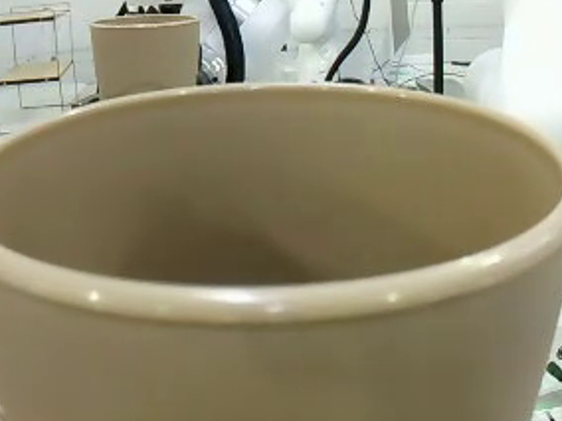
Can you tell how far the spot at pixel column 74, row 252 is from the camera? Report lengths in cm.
11.3 cm

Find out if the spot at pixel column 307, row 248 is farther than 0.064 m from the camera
yes

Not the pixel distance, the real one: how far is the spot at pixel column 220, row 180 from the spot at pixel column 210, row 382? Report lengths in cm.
6.4 cm

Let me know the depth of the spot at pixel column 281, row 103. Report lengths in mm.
122 mm

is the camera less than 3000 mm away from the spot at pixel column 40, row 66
yes

